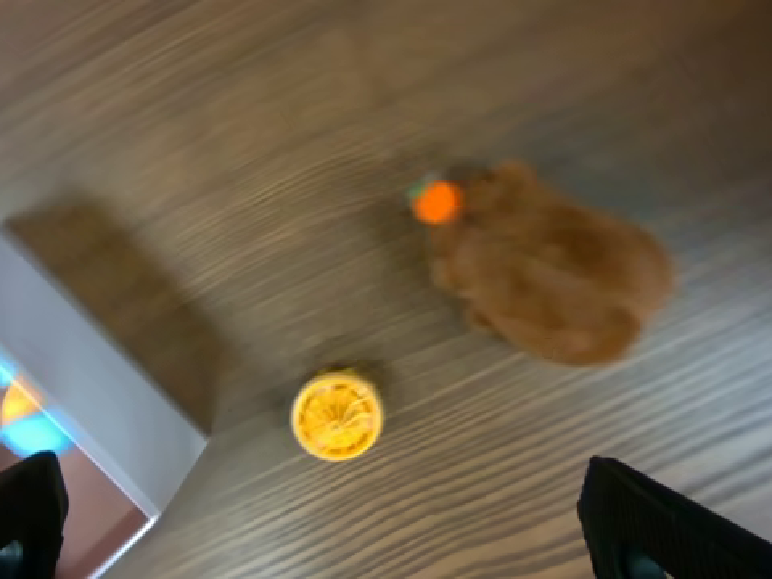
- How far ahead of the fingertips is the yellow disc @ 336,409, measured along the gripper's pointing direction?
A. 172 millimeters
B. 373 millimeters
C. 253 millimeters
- A.
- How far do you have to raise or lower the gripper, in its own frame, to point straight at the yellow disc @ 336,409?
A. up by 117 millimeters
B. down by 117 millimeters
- B.
